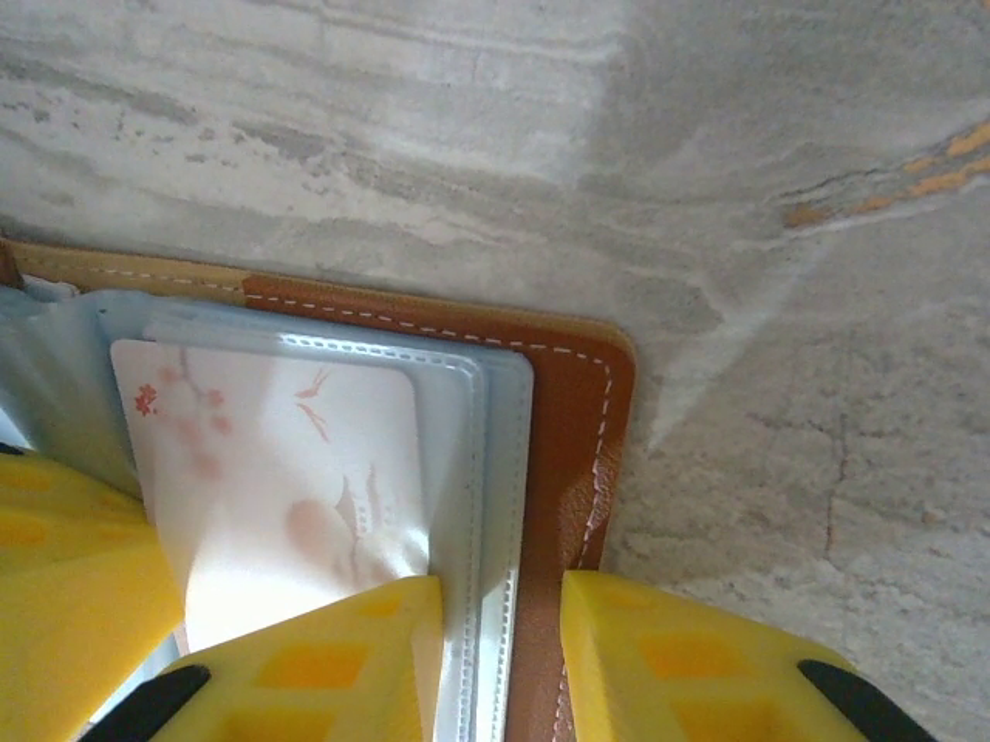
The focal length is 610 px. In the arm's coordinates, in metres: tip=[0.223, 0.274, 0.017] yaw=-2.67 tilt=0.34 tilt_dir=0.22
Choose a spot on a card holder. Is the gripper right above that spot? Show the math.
Card holder: pixel (582, 359)
Going straight down, the gripper lands at: (503, 600)
Error right in the image ≈ 0.010 m
Error up in the image ≈ 0.040 m
Image right, in the arm's axes = (cos(yaw), sin(yaw)) = (cos(-2.67), sin(-2.67)) = (-0.891, -0.454)
Image up, in the arm's axes = (-sin(yaw), cos(yaw)) = (0.454, -0.891)
Move = error right * image right + error up * image up = 0.010 * (-0.891, -0.454) + 0.040 * (0.454, -0.891) = (0.009, -0.040) m
New position = tip + move = (0.223, 0.274) + (0.009, -0.040) = (0.232, 0.234) m
Length of the move = sqrt(0.009^2 + (-0.040)^2) = 0.041 m
Lined up (within 0.02 m)? 0.041 >= 0.02, so no
